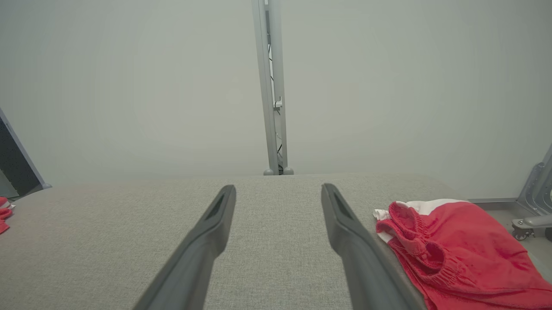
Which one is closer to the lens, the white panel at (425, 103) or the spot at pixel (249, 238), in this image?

the spot at pixel (249, 238)

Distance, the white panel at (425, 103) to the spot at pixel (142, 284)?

33.4 in

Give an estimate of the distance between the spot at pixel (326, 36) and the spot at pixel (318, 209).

20.7 in

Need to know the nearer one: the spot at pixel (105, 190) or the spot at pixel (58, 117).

the spot at pixel (105, 190)

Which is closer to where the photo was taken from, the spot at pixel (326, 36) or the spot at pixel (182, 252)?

the spot at pixel (182, 252)

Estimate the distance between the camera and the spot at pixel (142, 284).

10.1 in

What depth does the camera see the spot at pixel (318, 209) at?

14.3 in

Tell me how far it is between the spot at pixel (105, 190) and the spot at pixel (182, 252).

22.4 in

